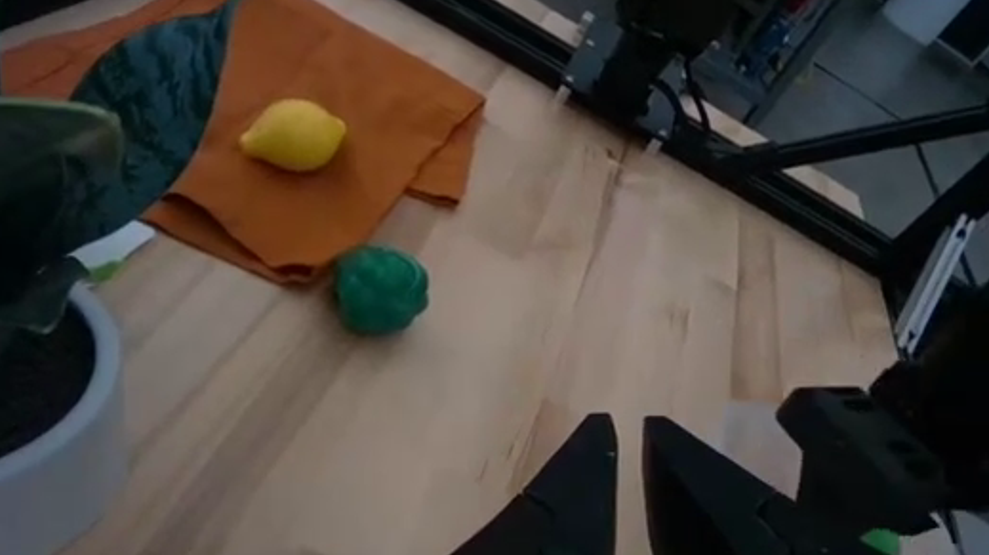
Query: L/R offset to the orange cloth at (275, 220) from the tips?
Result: Estimate: 187 millimetres left.
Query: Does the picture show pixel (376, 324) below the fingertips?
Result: No.
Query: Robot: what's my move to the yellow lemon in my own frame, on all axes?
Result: Roughly 183 millimetres left, 46 millimetres up and 298 millimetres forward.
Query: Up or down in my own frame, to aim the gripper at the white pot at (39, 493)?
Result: To aim directly at the white pot at (39, 493), the end effector must shift, in its own frame, down.
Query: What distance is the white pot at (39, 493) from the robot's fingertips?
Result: Around 204 millimetres, I'd say.
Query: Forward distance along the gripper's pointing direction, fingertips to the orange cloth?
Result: Approximately 268 millimetres.
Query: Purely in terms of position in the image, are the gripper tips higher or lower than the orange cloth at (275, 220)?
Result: The gripper tips are lower in the image.
